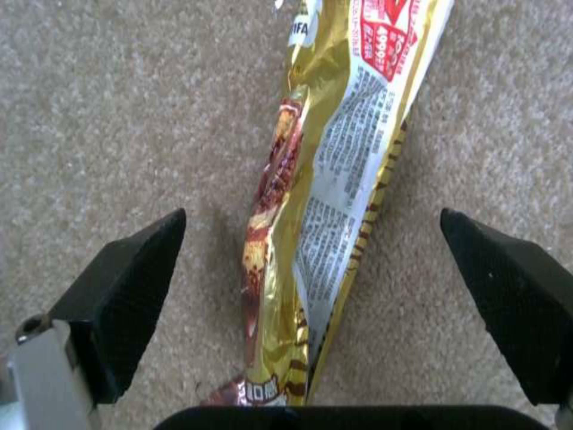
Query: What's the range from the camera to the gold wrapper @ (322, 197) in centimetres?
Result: 12.1 centimeters
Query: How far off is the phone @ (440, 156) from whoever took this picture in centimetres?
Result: no phone visible
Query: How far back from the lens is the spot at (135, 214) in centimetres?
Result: 14.5 centimeters
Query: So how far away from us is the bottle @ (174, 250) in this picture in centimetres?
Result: not in the image
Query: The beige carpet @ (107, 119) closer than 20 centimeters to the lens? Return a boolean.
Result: true
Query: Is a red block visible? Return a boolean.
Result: false
